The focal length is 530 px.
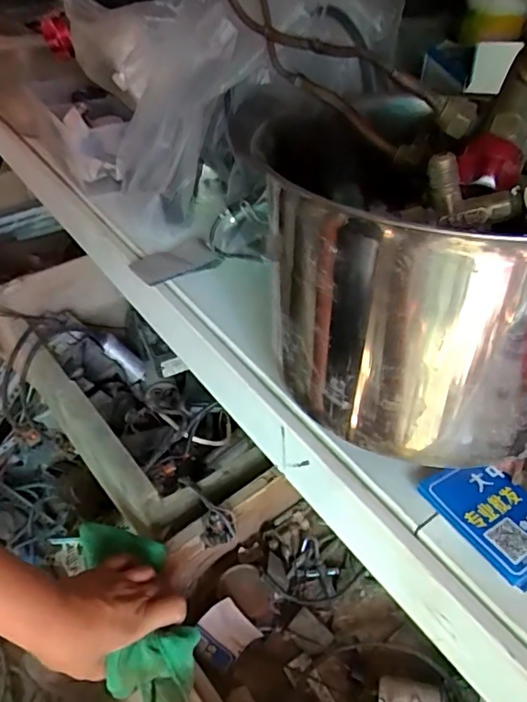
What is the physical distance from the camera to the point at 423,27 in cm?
58.0

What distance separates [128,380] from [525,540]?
61.9 centimetres

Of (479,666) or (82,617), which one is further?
(82,617)

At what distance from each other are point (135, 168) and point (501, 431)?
1.095 feet

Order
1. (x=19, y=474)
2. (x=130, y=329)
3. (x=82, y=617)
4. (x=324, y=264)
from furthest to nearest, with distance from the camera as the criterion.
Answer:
1. (x=19, y=474)
2. (x=130, y=329)
3. (x=82, y=617)
4. (x=324, y=264)

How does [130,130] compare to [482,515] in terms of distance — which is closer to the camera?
[482,515]

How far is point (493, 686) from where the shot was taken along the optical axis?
22.6 cm

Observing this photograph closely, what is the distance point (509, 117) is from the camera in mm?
229

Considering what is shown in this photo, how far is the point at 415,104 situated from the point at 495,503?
0.232 metres

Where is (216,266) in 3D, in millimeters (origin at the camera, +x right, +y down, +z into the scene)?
(-35, -62, 399)

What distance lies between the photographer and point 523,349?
20.3 centimetres

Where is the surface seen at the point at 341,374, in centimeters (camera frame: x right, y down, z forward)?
(3.6, 1.1, 23.9)

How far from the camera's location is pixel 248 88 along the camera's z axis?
345 millimetres

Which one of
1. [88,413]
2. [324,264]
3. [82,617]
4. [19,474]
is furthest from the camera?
[19,474]

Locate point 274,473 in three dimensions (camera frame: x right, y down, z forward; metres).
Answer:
(0.014, 0.150, 0.640)

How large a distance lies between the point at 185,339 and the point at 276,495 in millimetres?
362

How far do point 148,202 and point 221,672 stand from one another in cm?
48.5

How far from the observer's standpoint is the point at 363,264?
199 millimetres

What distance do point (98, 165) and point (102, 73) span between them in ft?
0.224

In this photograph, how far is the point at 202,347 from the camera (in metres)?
0.355

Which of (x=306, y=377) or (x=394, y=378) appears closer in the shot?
(x=394, y=378)

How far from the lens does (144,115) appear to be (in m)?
0.427

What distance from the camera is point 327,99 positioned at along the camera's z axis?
0.993ft
